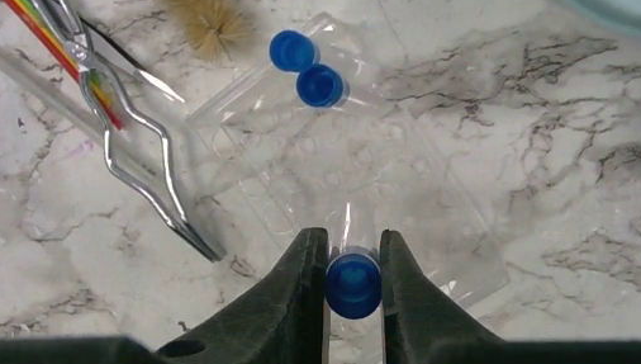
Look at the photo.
The depth of the point at column 139, row 176 is 286 mm.
The direct distance between the point at column 158, row 116 and the point at column 139, row 176 works out to 33 mm.
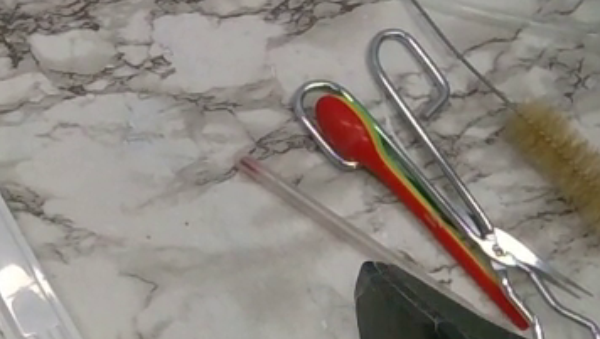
The depth of the point at column 36, row 294 is 293 mm.
The direct distance between the point at column 27, row 80 and the point at column 123, row 311 works out to 116 mm.
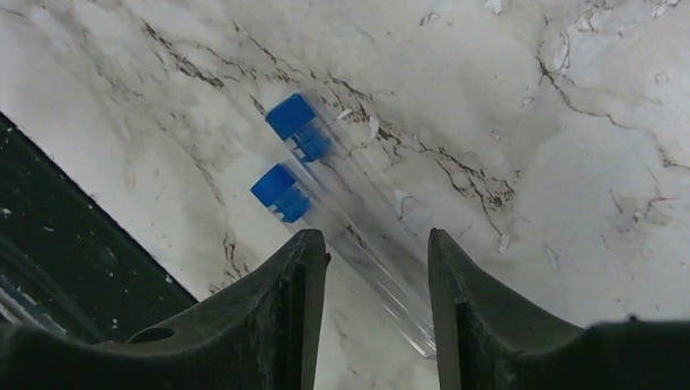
The depth of the point at column 60, row 71 is 171 mm.
The direct distance between the point at column 50, row 307 and the point at column 71, row 318 works out to 10 mm.
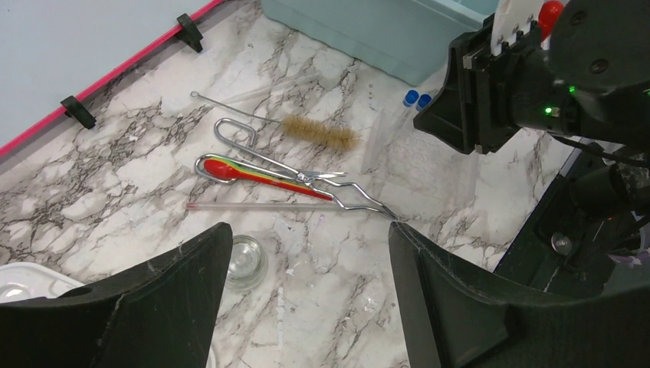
The depth of the point at column 367, row 264 is 370 mm.
The direct distance between the point at column 600, row 271 and the point at column 65, row 119 works out to 666 mm.
